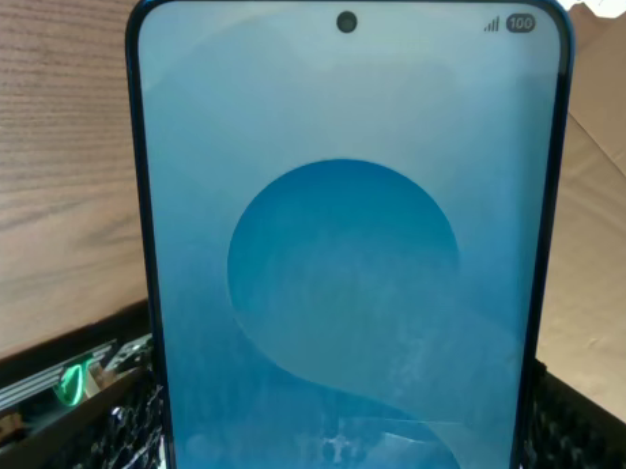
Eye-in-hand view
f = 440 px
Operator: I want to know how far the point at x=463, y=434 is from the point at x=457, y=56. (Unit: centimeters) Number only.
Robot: 7.0
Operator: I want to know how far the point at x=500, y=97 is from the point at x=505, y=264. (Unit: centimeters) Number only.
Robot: 2.9
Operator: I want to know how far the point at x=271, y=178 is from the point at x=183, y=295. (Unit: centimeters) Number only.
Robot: 2.8
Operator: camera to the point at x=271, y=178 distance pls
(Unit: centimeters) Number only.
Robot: 7.7
